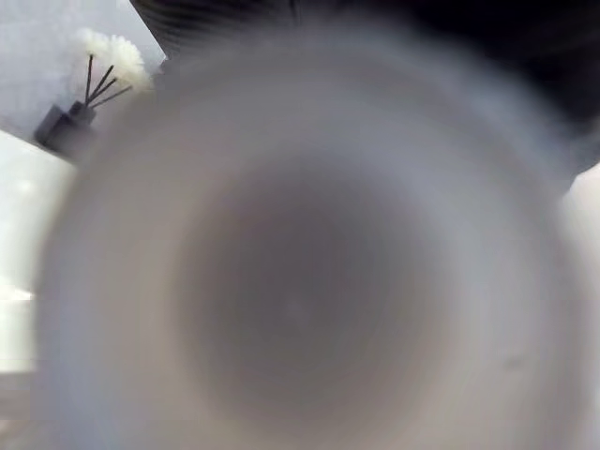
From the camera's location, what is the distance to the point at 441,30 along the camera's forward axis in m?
0.06

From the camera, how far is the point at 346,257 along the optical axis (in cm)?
6.5

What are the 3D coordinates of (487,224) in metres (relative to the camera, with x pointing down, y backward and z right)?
(-0.002, -0.066, 0.041)

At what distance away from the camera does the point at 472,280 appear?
64mm

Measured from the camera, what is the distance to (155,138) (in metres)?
0.07

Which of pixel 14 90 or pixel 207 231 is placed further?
pixel 14 90

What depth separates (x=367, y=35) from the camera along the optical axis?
6.3 cm

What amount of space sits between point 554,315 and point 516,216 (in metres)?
0.02

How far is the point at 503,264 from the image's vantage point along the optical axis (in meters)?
0.06

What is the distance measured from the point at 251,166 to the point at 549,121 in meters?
0.08

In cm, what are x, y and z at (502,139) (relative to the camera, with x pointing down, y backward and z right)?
(-2.2, -6.7, 4.6)

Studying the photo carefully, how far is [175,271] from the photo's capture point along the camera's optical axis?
67 mm

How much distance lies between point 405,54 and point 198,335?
78mm

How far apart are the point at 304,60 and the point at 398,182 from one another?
35 mm

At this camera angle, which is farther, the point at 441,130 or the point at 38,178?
the point at 38,178

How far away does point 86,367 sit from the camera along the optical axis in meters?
0.06

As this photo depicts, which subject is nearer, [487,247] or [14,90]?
[487,247]

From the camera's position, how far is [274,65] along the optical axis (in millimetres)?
65

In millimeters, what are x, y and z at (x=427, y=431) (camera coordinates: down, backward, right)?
(38, -53, 22)

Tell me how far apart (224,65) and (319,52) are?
0.02 m

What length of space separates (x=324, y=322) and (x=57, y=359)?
5.8 centimetres
